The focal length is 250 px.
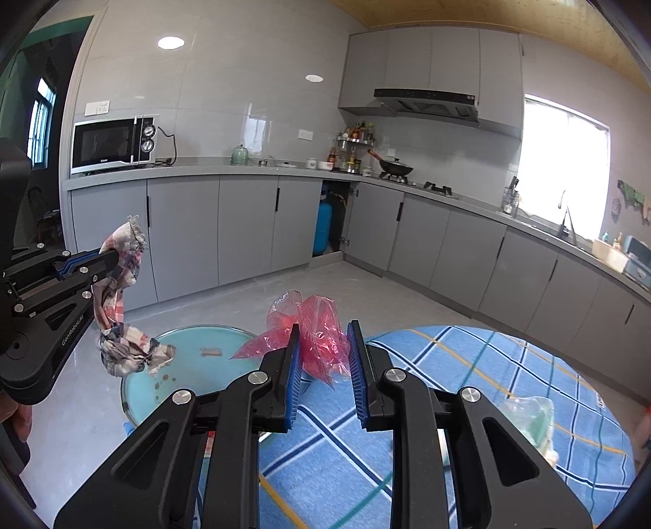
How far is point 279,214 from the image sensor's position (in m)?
1.605

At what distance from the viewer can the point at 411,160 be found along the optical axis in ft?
7.391

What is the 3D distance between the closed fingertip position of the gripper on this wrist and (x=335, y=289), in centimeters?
172.0

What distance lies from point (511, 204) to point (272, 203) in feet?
6.403

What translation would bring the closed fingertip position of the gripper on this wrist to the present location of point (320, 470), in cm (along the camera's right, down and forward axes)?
(-0.3, 14.6, 4.1)

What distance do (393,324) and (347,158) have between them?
1.876m

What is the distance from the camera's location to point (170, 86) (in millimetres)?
1151

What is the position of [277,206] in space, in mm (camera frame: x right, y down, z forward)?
(-289, -387, 1567)

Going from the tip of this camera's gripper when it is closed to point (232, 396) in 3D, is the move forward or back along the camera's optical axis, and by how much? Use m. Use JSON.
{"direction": "back", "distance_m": 0.062}

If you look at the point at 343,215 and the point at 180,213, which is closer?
the point at 180,213

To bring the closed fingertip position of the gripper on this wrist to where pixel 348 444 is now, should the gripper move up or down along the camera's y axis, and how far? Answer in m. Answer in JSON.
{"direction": "down", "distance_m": 0.138}

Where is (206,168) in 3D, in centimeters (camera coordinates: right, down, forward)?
(-58.6, -49.4, 110.3)

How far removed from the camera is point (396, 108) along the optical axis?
6.806ft

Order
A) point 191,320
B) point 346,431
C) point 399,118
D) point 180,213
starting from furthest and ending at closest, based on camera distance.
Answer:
1. point 399,118
2. point 191,320
3. point 180,213
4. point 346,431

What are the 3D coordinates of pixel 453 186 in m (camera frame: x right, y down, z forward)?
(1.228, -0.745, 2.036)

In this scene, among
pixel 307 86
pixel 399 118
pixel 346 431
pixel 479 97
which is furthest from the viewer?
pixel 399 118

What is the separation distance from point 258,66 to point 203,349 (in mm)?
2141

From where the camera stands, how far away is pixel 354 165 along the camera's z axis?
8.387 feet

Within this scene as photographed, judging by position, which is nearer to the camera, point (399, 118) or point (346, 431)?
point (346, 431)

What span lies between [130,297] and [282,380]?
1.396 metres

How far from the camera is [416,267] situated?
6.271 feet

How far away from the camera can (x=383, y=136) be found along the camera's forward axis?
240.3 centimetres

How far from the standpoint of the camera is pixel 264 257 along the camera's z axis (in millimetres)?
1654

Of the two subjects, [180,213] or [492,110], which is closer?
[180,213]

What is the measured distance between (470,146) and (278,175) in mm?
1763

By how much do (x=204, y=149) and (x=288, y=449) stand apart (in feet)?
6.279

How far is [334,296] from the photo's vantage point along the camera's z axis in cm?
175.5
